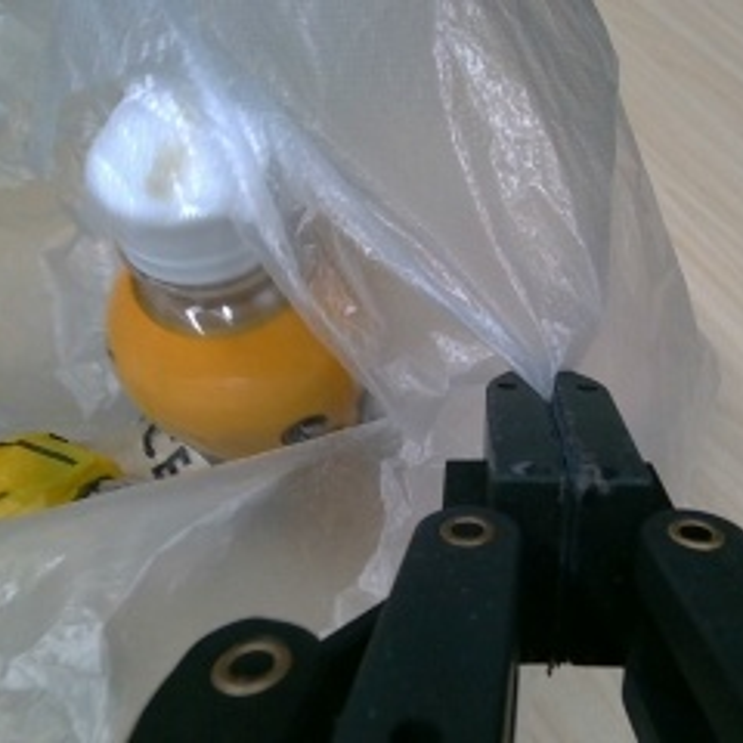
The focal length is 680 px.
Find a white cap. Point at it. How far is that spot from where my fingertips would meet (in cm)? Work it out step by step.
Where the fingertips would meet: at (526, 410), depth ≈ 11.2 cm
White cap: at (162, 187), depth ≈ 8.6 cm
Forward = object depth - fingertip depth = 8.6 - 11.2 = -2.6 cm
Right of the fingertips ≈ -4.9 cm
Down from the fingertips ≈ -3.0 cm
Straight-line distance = √(forward² + right² + down²) = √((-2.6)² + (-4.9)² + (-3.0)²) = 6.3 cm
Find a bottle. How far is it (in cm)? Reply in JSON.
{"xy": [230, 376], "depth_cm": 13.2}
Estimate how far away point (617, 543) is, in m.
0.08
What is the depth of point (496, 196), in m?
0.13
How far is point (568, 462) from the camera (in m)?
0.08
